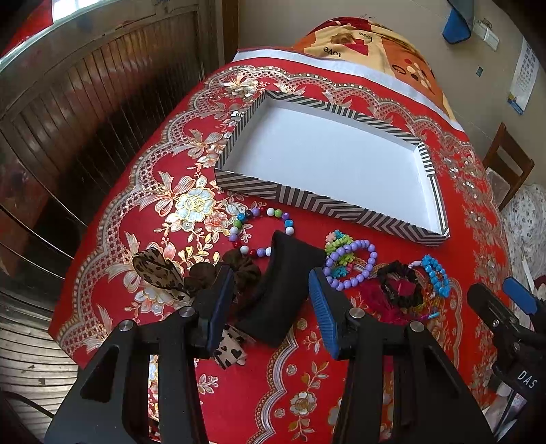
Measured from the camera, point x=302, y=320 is 19.8 cm away.
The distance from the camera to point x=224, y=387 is 15.9 cm.
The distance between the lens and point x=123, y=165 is 39.5 cm.
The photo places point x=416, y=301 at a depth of 18.2 cm.
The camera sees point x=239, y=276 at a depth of 19.5 cm.
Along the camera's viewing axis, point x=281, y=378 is 16.8 cm out.
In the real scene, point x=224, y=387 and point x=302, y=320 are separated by 10.8 cm, point to point.
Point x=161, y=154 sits 29.6 cm from the camera.
